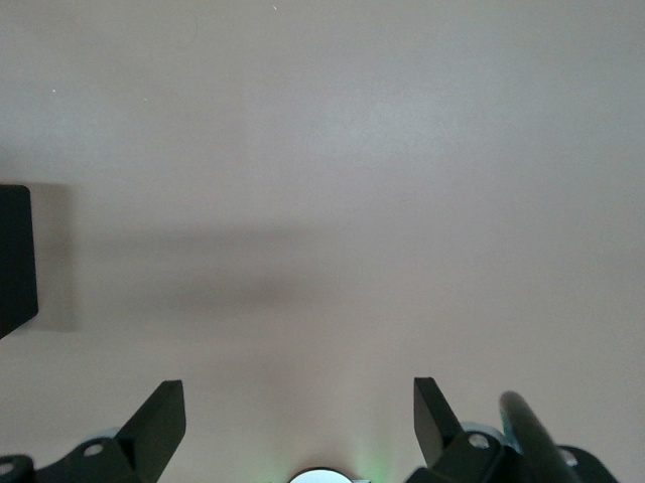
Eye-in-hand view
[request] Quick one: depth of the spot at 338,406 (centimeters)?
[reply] 69.8 cm.
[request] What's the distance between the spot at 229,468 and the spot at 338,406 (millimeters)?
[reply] 242 mm.
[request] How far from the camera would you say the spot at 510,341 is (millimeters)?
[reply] 672 mm.
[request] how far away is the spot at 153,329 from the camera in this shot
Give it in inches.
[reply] 26.4 in.
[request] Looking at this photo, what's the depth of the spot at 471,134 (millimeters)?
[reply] 606 mm.
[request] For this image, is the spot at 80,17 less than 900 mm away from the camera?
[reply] Yes.
